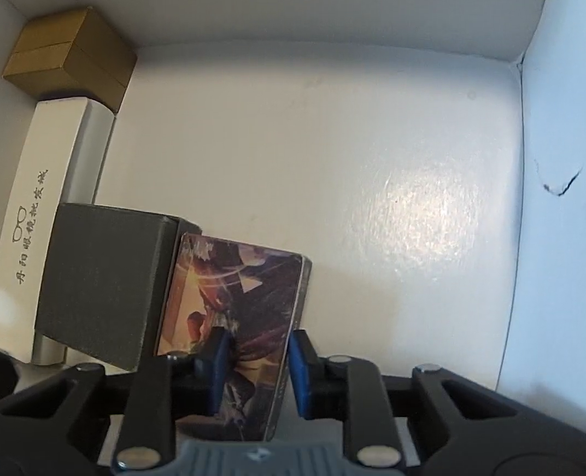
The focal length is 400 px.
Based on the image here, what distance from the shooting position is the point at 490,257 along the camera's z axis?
0.171m

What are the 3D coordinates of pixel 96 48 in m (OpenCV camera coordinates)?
(-0.111, -0.110, 0.198)

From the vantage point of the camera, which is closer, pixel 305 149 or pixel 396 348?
pixel 396 348

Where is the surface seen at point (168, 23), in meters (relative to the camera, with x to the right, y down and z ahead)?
(-0.069, -0.124, 0.205)

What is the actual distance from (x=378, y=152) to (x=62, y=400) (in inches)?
6.61

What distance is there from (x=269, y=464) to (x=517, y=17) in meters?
0.197

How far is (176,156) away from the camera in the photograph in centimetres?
21.5

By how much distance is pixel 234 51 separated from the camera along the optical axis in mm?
219

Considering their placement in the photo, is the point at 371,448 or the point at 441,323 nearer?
the point at 371,448

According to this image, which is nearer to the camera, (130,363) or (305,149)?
(130,363)

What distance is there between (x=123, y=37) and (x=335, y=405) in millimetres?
238

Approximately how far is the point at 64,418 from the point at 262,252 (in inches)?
4.64

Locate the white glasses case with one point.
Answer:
(43, 201)

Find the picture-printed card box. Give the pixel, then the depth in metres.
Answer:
(240,305), 0.169 metres

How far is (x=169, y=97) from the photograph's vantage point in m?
0.224

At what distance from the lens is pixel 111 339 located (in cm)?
17.0

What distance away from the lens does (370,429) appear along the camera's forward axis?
6.6 cm

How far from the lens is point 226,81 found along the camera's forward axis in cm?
21.8

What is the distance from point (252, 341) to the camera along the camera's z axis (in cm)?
16.4
